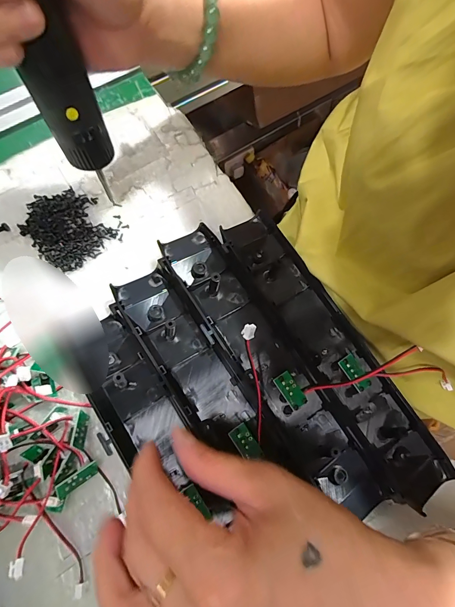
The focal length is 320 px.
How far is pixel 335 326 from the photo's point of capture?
27.9 cm

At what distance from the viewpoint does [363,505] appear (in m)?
0.226

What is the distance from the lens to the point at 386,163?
159 mm

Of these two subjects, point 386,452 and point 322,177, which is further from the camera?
point 322,177

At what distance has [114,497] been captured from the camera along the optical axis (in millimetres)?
248

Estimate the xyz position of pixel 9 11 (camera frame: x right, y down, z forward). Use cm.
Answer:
(-9.2, -12.5, 16.2)

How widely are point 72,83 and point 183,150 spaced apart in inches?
5.64

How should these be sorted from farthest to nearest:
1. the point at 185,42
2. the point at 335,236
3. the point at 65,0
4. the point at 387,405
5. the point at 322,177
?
the point at 322,177, the point at 335,236, the point at 387,405, the point at 185,42, the point at 65,0

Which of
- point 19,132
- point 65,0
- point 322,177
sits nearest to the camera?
point 65,0

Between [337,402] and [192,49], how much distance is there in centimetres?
28.1

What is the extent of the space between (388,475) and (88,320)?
0.274m

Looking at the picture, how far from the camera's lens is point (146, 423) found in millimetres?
263

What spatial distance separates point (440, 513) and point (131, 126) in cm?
46.0

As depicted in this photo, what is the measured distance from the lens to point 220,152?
1.090 m

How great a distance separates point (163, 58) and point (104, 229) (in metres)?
0.144

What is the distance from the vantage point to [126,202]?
323 millimetres

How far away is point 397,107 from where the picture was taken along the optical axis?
148mm

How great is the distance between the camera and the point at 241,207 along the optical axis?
0.321 m

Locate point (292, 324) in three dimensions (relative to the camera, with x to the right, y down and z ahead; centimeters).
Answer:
(6.1, 2.0, 28.6)

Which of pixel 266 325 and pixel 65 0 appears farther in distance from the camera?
pixel 266 325

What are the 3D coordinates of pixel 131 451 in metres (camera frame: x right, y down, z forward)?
(-0.074, 0.118, 0.254)

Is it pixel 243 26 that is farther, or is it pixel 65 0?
pixel 243 26

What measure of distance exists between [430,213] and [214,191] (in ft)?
0.713
